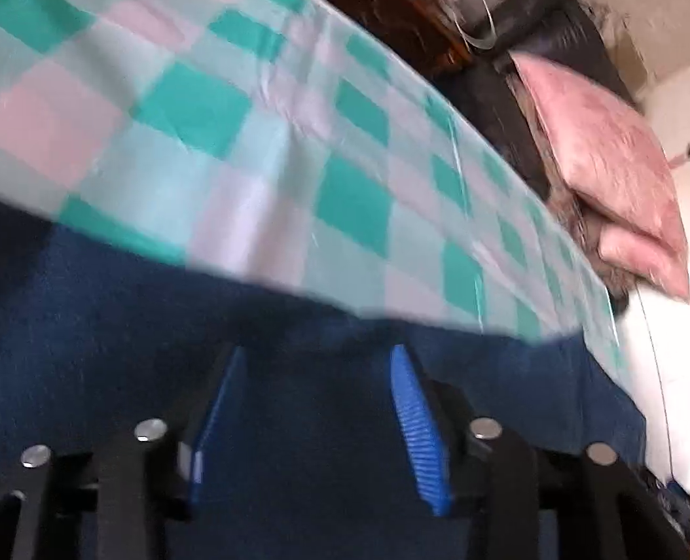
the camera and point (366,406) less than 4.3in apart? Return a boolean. false
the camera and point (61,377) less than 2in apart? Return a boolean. false
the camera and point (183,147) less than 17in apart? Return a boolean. true
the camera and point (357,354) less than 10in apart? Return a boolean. true
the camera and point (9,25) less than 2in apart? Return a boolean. false
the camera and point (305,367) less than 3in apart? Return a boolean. false
